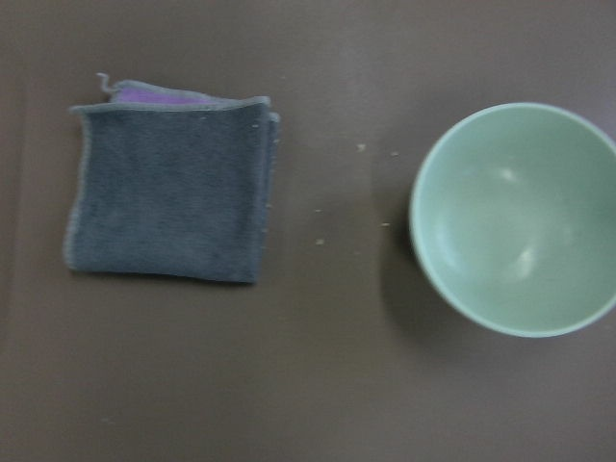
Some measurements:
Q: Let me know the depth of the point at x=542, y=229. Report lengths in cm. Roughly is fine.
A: 30cm
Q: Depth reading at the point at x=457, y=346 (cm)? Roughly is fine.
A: 30cm
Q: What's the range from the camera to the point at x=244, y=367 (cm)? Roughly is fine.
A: 29cm
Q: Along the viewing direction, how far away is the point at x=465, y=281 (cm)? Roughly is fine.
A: 29cm
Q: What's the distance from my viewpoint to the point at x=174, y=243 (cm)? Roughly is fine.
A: 29cm
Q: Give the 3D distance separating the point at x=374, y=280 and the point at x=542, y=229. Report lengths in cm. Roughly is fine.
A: 12cm
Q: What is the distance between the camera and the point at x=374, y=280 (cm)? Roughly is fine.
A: 30cm
